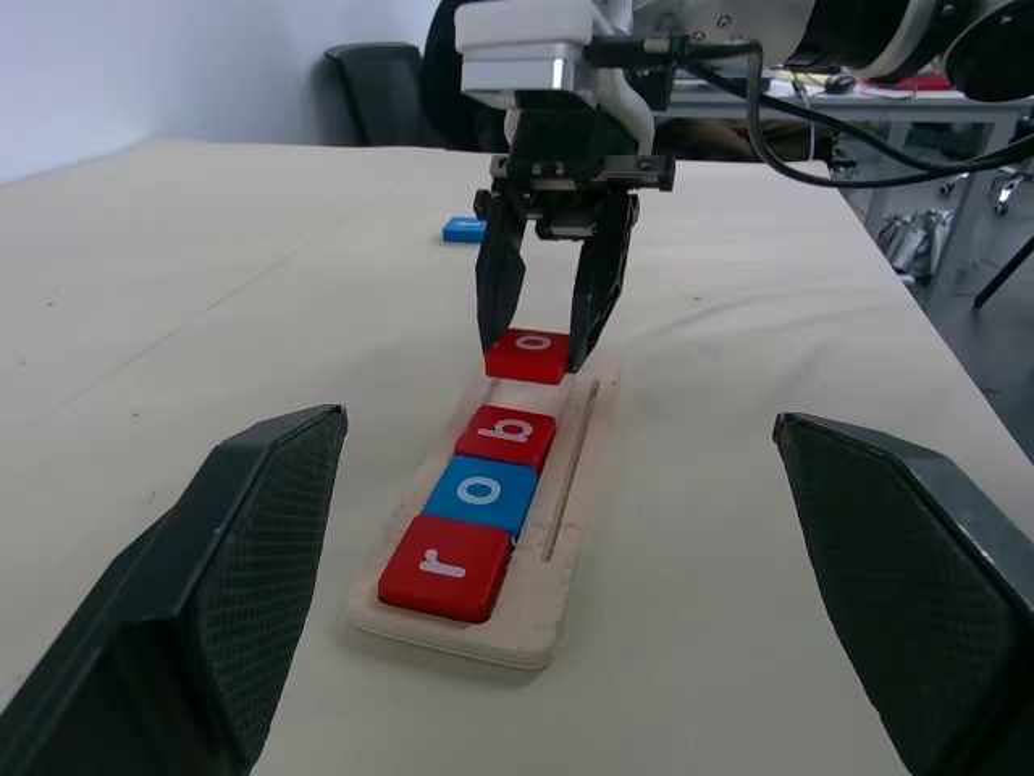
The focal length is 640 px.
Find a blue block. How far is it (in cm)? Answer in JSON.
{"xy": [479, 492], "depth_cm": 19.5}
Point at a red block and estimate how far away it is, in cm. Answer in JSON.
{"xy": [446, 566], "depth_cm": 16.9}
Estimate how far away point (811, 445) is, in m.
0.092
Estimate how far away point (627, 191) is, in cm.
23.4
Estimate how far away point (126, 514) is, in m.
0.206
